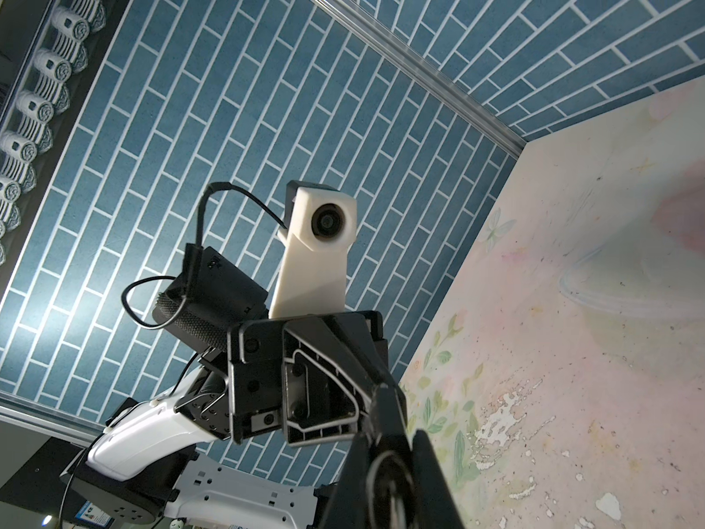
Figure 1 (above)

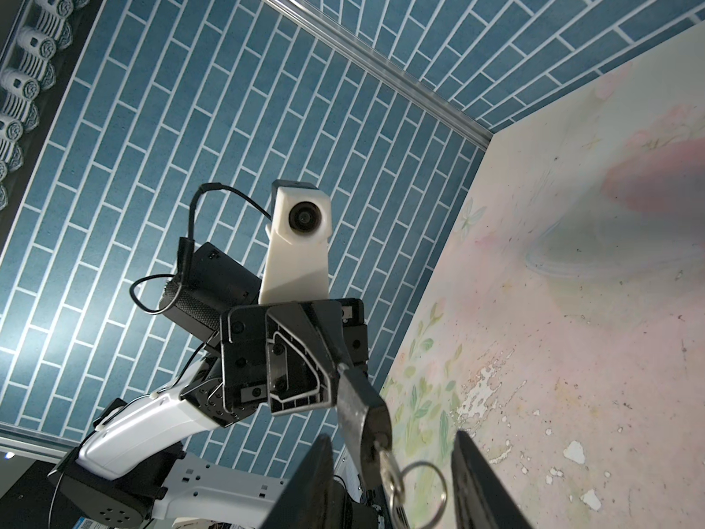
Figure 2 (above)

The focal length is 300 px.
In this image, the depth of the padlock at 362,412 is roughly 11.0 cm.
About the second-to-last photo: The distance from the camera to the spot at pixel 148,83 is 65.5 cm.
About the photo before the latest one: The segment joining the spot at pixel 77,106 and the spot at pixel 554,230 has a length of 90.1 cm.
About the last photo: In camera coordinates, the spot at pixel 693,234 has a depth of 22.8 cm.
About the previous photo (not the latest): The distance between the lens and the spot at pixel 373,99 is 68.6 cm.
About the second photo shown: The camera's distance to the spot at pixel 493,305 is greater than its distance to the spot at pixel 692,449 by 27.1 cm.
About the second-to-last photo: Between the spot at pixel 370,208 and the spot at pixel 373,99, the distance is 22.6 cm.
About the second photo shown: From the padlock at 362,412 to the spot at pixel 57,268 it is 83.5 cm.
